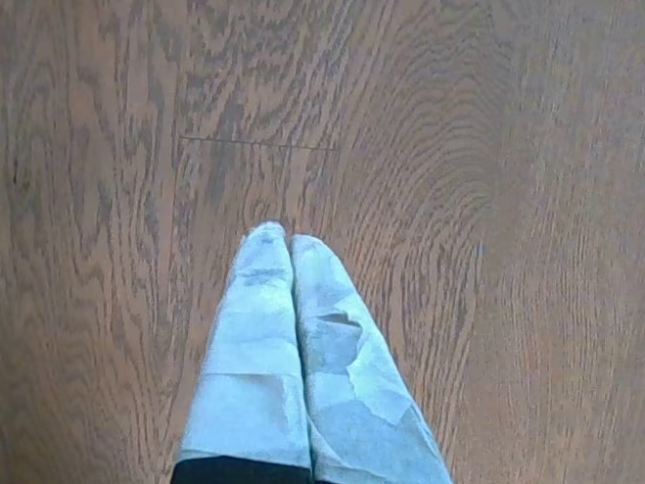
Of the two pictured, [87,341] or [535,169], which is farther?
[535,169]

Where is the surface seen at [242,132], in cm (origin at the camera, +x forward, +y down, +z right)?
(51.4, -8.8, -6.7)

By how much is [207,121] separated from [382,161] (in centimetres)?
14.6

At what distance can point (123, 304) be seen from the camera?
51.3 centimetres

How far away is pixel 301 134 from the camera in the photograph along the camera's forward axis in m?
0.522

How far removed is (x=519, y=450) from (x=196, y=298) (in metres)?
0.320

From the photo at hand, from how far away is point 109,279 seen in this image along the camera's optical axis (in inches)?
20.03

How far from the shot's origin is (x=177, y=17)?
498mm

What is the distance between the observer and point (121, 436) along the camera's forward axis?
0.525 m

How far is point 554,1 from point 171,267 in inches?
14.69

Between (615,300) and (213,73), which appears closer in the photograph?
(213,73)

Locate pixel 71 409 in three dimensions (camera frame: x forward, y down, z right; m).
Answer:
(0.515, 0.145, -0.217)

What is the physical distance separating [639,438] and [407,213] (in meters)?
0.299

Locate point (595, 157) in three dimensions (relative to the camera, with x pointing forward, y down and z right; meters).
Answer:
(0.564, -0.069, 0.221)

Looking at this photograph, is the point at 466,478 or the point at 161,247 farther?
the point at 466,478

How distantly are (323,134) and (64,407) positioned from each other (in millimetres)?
319

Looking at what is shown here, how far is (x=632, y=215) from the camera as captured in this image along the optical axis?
57.5 cm

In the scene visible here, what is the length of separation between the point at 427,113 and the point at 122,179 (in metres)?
0.253

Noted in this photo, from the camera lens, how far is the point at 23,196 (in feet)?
1.612

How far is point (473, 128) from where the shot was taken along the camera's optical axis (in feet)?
1.784

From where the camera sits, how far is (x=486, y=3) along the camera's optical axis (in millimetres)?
535
